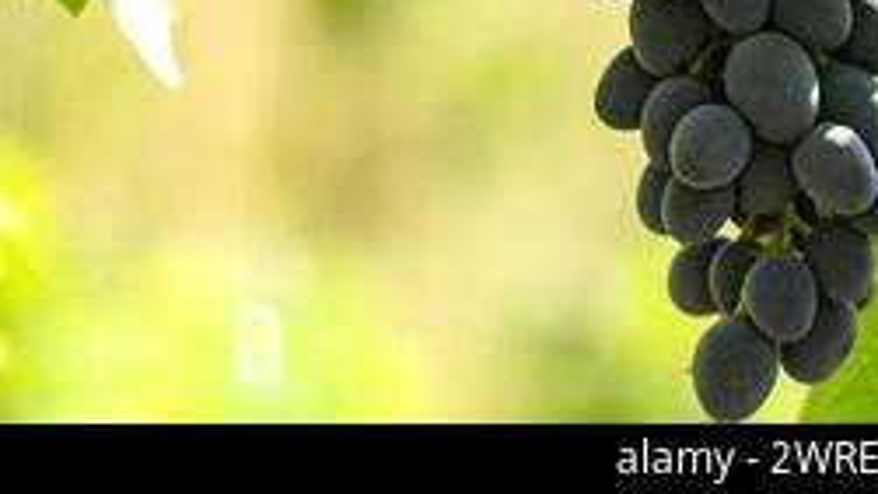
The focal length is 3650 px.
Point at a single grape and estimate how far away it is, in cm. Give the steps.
Pixel: (771, 85)
Edges: (750, 36), (795, 138)
Apparent span = √((795 - 750)² + (138 - 36)²) = 111 px
Real span ≈ 2.2 cm
Distance = focal length · real span / apparent span = 3650 · 2.2 / 111 = 72.3 cm
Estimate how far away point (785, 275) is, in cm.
71.7
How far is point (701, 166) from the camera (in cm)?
71.0
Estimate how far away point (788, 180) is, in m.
0.727
